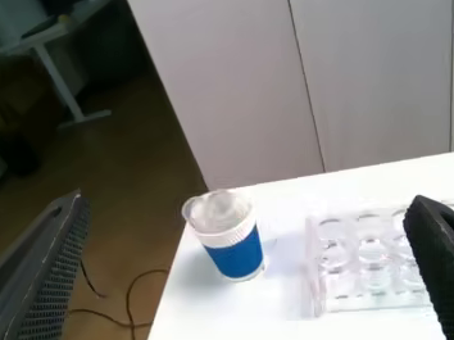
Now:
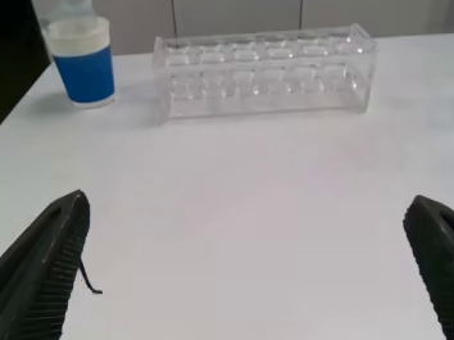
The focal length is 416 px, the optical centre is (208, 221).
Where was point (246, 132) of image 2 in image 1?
[423, 334]
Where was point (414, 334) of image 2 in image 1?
out of view
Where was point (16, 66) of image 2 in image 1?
[152, 109]
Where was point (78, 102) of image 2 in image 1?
[228, 276]
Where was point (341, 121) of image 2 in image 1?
out of view
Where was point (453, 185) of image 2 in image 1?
out of view
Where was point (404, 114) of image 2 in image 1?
out of view
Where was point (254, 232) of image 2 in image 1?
out of view
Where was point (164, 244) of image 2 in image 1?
out of view
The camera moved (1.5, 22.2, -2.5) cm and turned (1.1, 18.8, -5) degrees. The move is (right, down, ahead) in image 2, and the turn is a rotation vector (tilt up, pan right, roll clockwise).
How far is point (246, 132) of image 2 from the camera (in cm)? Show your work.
Match in image 1: (423, 334)
Lens distortion: small
Without the rotation = (423, 334) rotated by (-1.1, -18.8, 5) degrees = (262, 342)
Parallax in y = 342 - 132 = 210 px
Pixels from centre = 342 - 221 = 121 px
Depth = (focal length * move down - pixels from centre * move ahead) / parallax = (416 * 22.2 - 121 * (-2.5)) / 210 = (9235.2 - (-302.5)) / 210 = 9537.7 / 210 = 45.4 cm
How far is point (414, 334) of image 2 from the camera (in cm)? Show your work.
Match in image 1: out of view, so can't triangulate
Estimated depth ≈ 25.3 cm
